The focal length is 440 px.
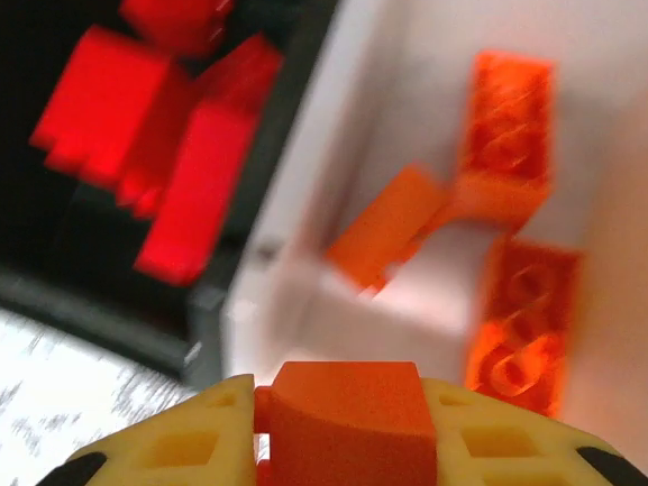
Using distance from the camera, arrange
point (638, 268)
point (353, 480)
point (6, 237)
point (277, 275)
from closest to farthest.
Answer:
point (353, 480) → point (277, 275) → point (638, 268) → point (6, 237)

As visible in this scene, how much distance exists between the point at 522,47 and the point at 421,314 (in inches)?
4.53

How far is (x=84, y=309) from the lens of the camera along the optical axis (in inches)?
6.00

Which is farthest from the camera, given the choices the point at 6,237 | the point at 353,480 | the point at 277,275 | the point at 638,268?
the point at 6,237

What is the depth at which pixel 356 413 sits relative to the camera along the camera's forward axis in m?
0.07

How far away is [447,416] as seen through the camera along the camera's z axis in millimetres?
73

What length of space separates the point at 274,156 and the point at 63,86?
0.08m

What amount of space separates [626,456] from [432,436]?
85 millimetres

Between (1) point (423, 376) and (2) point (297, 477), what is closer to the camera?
(2) point (297, 477)

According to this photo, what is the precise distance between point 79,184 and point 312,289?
119 millimetres

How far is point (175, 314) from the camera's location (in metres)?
0.19

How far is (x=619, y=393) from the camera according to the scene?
125 mm

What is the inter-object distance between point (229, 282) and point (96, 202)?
12.1cm

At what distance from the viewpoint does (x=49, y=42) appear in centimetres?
16.4

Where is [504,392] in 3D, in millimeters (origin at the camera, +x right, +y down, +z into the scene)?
(64, 53, 154)

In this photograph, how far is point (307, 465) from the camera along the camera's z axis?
6.8cm

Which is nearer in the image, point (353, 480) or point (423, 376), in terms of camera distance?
point (353, 480)

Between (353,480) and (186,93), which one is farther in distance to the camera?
(186,93)

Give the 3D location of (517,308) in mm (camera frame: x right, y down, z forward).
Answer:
(70, 23, 156)

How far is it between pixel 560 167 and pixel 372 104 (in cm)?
8.8

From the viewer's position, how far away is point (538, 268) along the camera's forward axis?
0.16 meters

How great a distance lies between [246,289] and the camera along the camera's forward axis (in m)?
0.11

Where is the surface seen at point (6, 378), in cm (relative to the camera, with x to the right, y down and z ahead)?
(-14.2, 6.1, 19.9)
